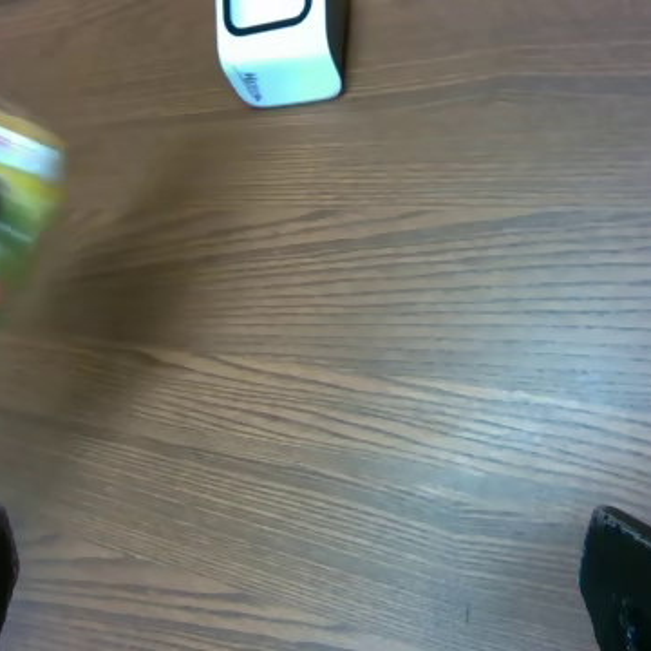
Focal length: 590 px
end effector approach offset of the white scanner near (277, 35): 39.9 centimeters
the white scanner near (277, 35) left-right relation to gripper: Left
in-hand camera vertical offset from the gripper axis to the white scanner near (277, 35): Up by 8.5 centimeters
